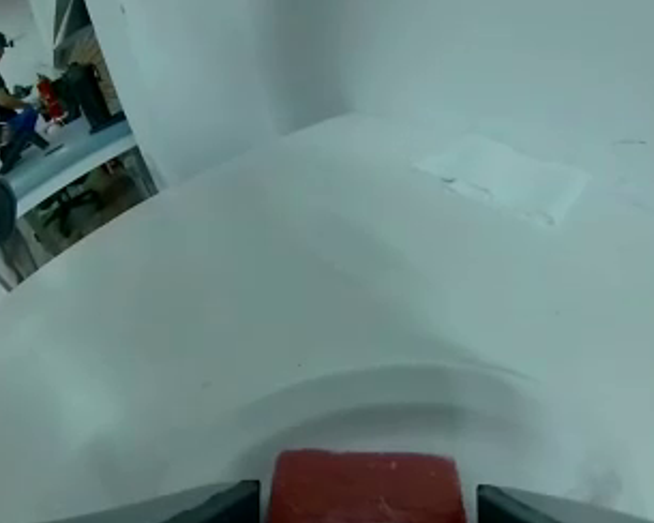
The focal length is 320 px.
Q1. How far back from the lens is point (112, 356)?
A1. Roughly 18.4 cm

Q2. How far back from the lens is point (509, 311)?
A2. Roughly 16.4 cm

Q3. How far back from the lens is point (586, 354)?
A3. Roughly 13.4 cm

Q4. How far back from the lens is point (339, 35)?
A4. Roughly 39.5 cm

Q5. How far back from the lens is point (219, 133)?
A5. Roughly 59.0 cm

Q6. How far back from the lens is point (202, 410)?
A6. Roughly 14.9 cm

